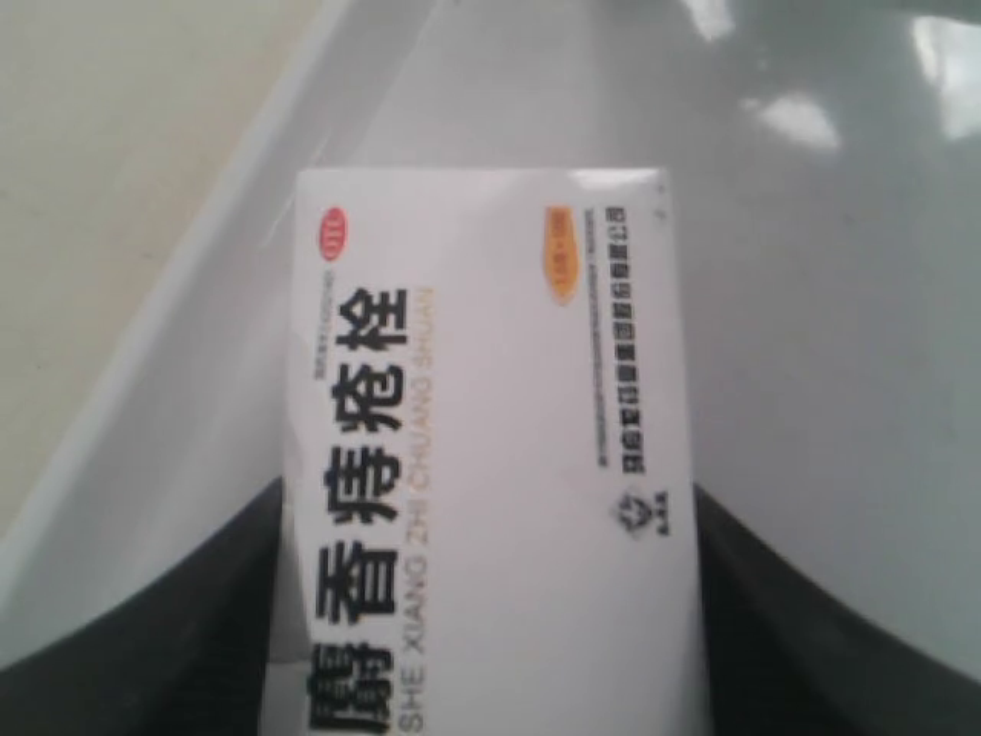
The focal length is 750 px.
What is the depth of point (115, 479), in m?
0.138
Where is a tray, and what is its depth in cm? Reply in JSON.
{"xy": [828, 307], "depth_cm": 14.2}
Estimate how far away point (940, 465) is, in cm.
13.1
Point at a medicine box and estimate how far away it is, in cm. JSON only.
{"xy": [491, 462], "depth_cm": 9.7}
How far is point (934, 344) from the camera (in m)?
0.138
